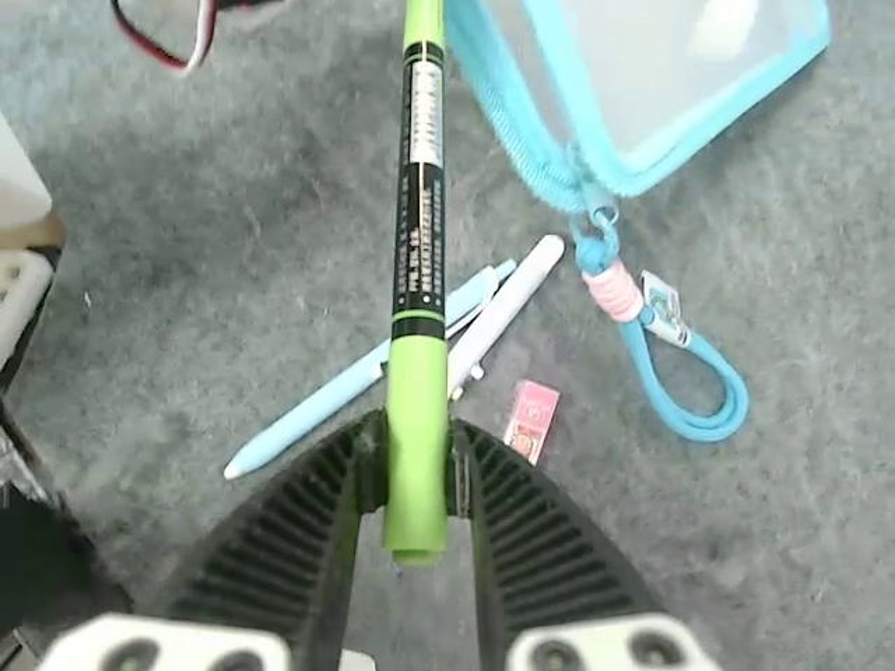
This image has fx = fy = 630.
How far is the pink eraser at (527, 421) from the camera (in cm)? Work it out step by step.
Physical size ≈ 1.6 cm
Edge pixels: (511, 416), (548, 428)
Apparent size = √((548 - 511)² + (428 - 416)²) = 39 px
Distance from the camera = focal length × physical size / apparent size = 630 × 1.6 / 39 = 25.8 cm
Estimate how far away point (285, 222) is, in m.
0.26
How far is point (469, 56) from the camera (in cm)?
20.5
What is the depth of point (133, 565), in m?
0.24
